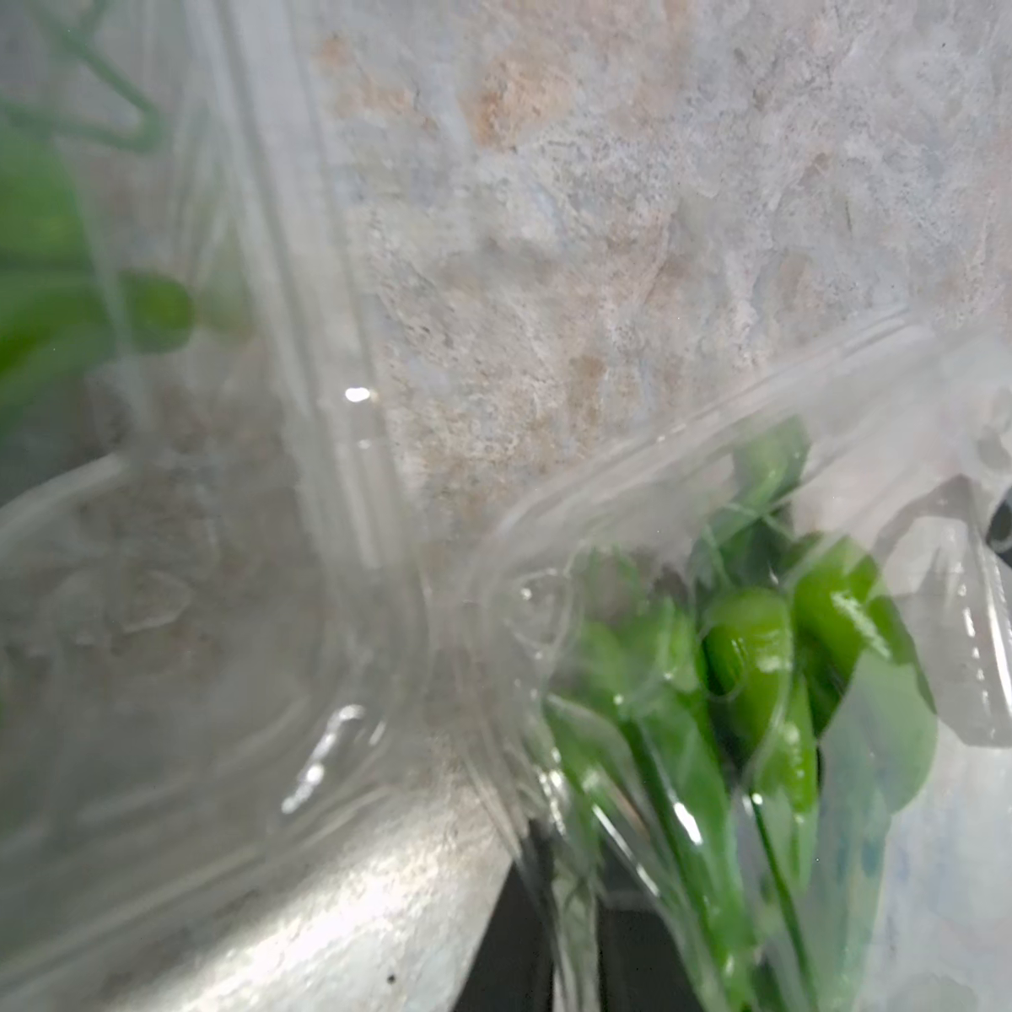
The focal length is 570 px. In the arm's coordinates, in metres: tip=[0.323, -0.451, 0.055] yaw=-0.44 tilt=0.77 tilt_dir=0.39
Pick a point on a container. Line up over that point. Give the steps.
Container: pixel (109, 518)
Spot straight below the gripper: (491, 772)
Error right in the picture ≈ -0.066 m
Error up in the picture ≈ 0.049 m
Picture right, in the arm's axes = (cos(yaw), sin(yaw)) = (cos(-0.44), sin(-0.44)) = (0.905, -0.426)
Picture up, in the arm's axes = (-sin(yaw), cos(yaw)) = (0.426, 0.905)
Move = error right · picture right + error up · picture up = -0.066 · (0.905, -0.426) + 0.049 · (0.426, 0.905) = (-0.039, 0.072) m
Target = tip + move = (0.323, -0.451) + (-0.039, 0.072) = (0.284, -0.379) m
Distance to move = √((-0.039)² + 0.072²) = 0.082 m
Lined up before the move (within 0.02 m)? 0.082 ≥ 0.02, so no
